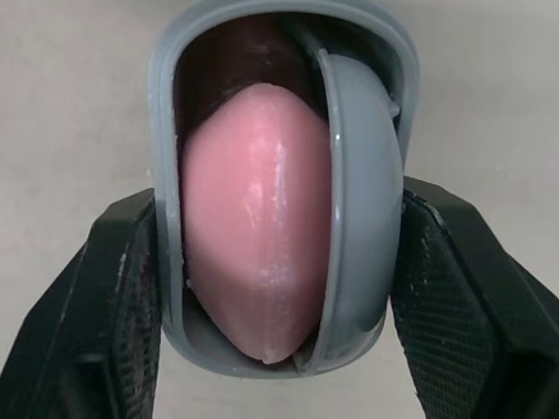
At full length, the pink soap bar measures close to 4 centimetres.
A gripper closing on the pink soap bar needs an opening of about 2 centimetres.
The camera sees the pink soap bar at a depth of 7 centimetres.
